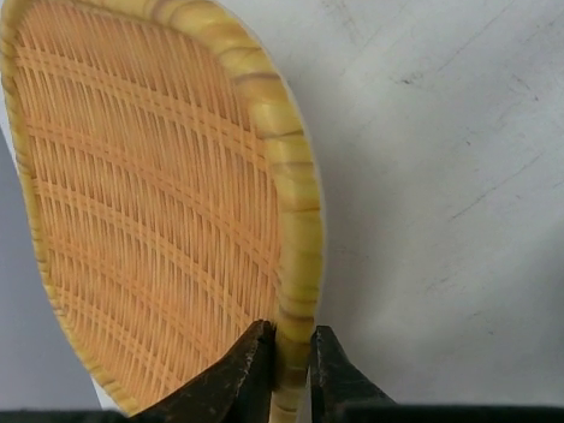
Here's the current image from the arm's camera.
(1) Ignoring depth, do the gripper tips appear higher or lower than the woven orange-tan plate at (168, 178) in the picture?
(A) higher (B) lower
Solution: B
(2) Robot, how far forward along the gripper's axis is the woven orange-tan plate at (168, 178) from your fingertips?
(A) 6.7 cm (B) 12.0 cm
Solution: A
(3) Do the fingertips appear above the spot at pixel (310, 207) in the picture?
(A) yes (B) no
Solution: B
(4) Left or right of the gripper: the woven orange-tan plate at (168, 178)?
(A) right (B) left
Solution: B
